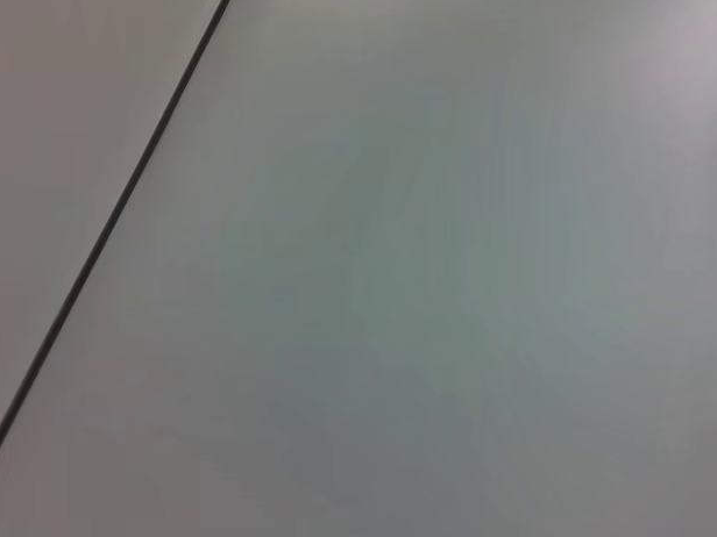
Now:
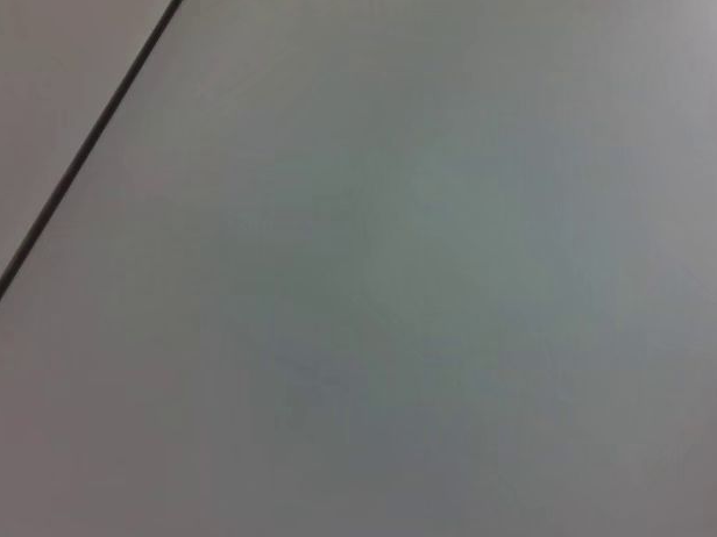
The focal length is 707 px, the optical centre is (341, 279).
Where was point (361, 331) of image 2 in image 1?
[343, 432]
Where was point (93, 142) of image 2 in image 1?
[84, 280]
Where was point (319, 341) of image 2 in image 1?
[304, 445]
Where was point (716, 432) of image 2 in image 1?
[691, 498]
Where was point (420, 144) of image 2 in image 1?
[384, 250]
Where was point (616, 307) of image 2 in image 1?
[582, 385]
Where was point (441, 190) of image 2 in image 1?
[407, 290]
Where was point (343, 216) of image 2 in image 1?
[318, 324]
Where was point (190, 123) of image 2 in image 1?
[171, 253]
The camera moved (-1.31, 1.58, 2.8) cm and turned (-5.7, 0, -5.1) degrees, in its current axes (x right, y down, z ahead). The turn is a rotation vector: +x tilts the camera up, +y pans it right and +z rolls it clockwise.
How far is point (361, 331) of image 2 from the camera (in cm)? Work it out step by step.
Match in image 1: (343, 432)
Lens distortion: small
Corrected for the turn = (343, 432) rotated by (5.7, 0, 5.1) degrees = (333, 359)
Disparity in x = 333 - 361 = -28 px
Pixels from centre = 333 - 341 = -8 px
Depth = (focal length * move right - pixels from centre * move ahead) / disparity = (707 * (-1.31) - (-8) * 2.8) / (-28) = (-926.17 - (-22.4)) / (-28) = -903.77 / (-28) = 32.3 cm
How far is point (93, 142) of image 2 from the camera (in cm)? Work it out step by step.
Match in image 1: (84, 280)
Lens distortion: small
Corrected for the turn = (84, 280) rotated by (5.7, 0, 5.1) degrees = (86, 186)
Disparity in y = 186 - 142 = 44 px
Pixels from centre = 186 - 279 = -93 px
Depth = (focal length * move down - pixels from centre * move ahead) / disparity = (707 * 1.58 - (-93) * 2.8) / 44 = (1117.06 - (-260.4)) / 44 = 1377.46 / 44 = 31.3 cm
